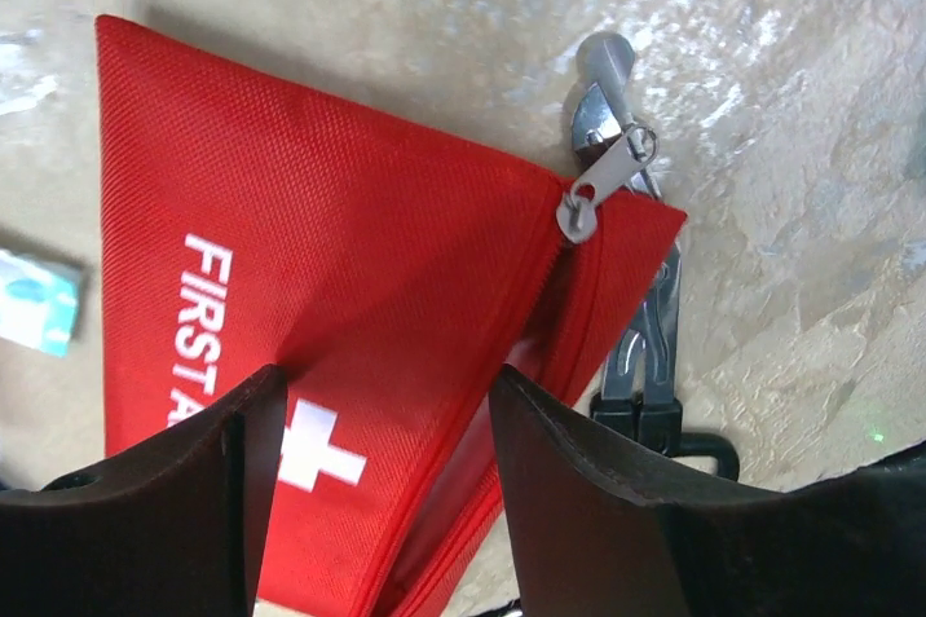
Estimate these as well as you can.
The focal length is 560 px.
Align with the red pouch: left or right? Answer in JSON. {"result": "left"}
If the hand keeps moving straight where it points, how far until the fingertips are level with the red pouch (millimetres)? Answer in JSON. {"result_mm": 16}
